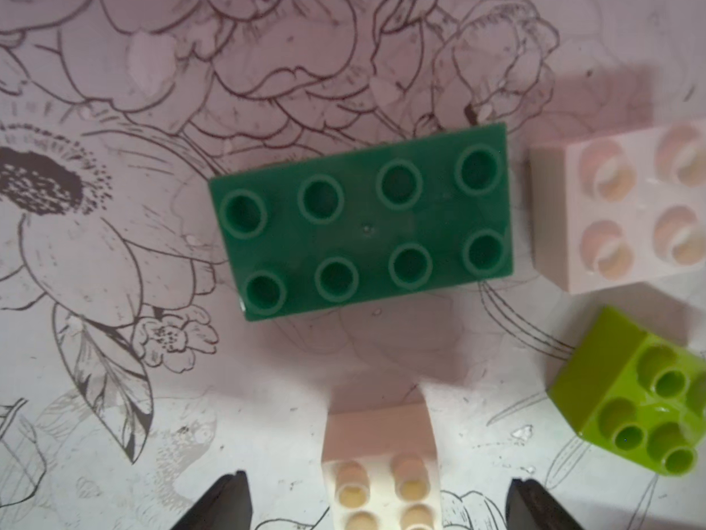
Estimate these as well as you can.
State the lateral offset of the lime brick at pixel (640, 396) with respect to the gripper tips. The lateral move that lines the hand up with the lime brick at pixel (640, 396) is 6.7 centimetres to the right.
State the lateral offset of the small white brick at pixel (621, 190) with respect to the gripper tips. The lateral move that lines the hand up with the small white brick at pixel (621, 190) is 4.9 centimetres to the right.
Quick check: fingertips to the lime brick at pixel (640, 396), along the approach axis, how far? Looking down the gripper's axis, the fingertips are behind the lime brick at pixel (640, 396) by 1.4 centimetres.
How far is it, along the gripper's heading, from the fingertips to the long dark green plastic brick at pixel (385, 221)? Only counting the approach direction, the long dark green plastic brick at pixel (385, 221) is forward of the fingertip plane by 1.7 centimetres.
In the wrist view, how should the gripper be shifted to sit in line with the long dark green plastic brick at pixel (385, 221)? You point straight at the long dark green plastic brick at pixel (385, 221) after moving 0.1 centimetres to the right and 6.2 centimetres up.
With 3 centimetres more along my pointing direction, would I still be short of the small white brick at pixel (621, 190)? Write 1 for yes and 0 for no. 0
